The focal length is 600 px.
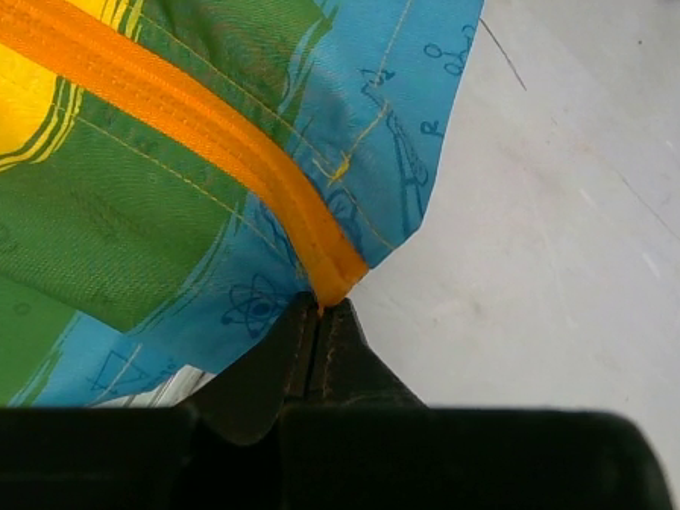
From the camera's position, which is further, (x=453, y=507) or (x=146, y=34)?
(x=146, y=34)

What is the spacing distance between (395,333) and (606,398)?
128 millimetres

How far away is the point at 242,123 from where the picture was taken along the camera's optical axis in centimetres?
15.2

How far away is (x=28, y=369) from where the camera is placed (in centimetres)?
15.4

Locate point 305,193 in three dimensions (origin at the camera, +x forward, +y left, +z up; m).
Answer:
(0.154, 0.009, 0.016)

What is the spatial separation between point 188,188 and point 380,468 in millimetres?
129

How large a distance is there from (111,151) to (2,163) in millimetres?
26

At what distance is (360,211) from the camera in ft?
0.522

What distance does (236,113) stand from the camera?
0.499 ft

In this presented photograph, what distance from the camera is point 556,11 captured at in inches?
9.89

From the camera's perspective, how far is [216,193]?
15.3cm

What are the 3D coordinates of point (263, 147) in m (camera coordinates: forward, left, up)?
(0.153, 0.020, 0.027)

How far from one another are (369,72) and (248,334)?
79mm

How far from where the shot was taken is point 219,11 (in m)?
0.145

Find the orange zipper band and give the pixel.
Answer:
(144,85)

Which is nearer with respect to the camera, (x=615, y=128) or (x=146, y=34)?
(x=146, y=34)

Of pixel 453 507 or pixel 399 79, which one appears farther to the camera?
pixel 399 79

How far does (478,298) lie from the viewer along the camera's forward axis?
10.15 inches
